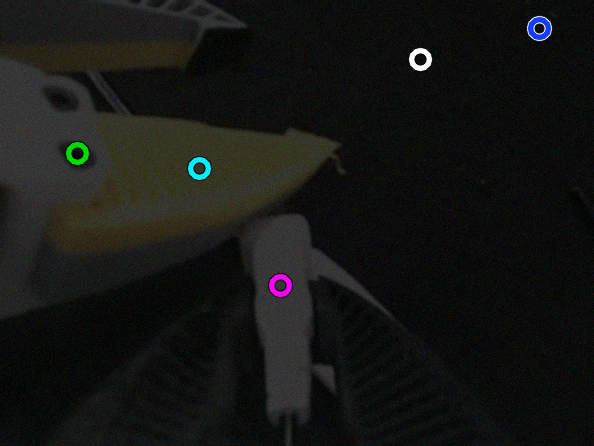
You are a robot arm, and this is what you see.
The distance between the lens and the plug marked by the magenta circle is 5 inches.
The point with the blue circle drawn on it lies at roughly 9 inches from the camera.
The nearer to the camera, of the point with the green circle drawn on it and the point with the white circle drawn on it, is the point with the green circle drawn on it.
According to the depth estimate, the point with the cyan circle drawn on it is 4 inches from the camera.
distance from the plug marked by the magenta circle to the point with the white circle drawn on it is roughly 6 inches
